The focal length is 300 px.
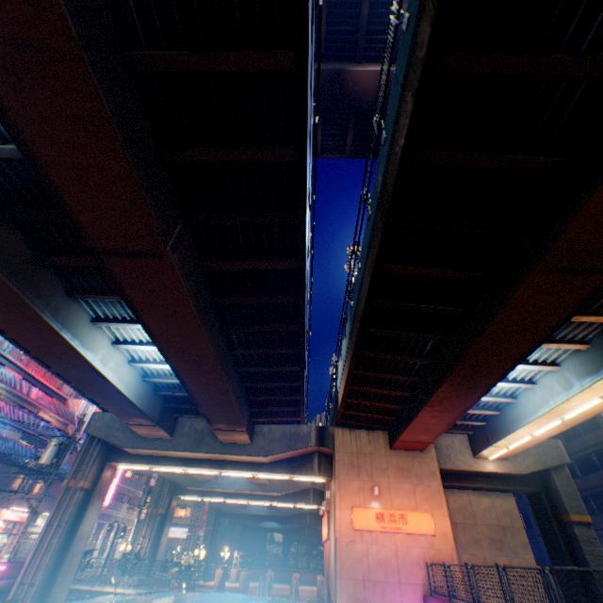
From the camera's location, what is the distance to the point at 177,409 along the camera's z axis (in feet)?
68.2

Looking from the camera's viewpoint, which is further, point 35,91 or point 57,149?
point 57,149

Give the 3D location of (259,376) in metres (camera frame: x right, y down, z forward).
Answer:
(-2.29, 4.10, 16.48)

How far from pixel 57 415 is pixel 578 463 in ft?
189

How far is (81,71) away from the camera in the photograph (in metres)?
4.82

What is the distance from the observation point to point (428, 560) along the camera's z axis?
16.0 metres

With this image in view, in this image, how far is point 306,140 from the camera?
6836 mm

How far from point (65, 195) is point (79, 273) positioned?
205 inches

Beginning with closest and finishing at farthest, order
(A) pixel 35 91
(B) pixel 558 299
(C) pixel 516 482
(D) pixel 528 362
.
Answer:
(A) pixel 35 91 → (B) pixel 558 299 → (D) pixel 528 362 → (C) pixel 516 482

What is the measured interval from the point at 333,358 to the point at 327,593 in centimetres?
1970

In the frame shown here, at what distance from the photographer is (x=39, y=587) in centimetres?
1616

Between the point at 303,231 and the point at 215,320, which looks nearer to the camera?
the point at 303,231

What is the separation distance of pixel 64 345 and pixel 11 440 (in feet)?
85.4

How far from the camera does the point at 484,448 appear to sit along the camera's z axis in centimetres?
1836

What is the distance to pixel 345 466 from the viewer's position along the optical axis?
61.9ft

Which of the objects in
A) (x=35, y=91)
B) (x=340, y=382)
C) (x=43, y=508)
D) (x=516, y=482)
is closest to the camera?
(x=35, y=91)

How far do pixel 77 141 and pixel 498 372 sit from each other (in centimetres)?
1408

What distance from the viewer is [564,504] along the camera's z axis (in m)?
18.3

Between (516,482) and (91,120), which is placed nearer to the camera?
(91,120)

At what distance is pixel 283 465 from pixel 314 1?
74.1 ft

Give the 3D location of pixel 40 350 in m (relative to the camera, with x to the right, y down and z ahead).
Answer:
(-10.48, 1.99, 12.12)

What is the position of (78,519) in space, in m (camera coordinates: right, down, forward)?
(-13.77, 13.47, 18.62)

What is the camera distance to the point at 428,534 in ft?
54.7
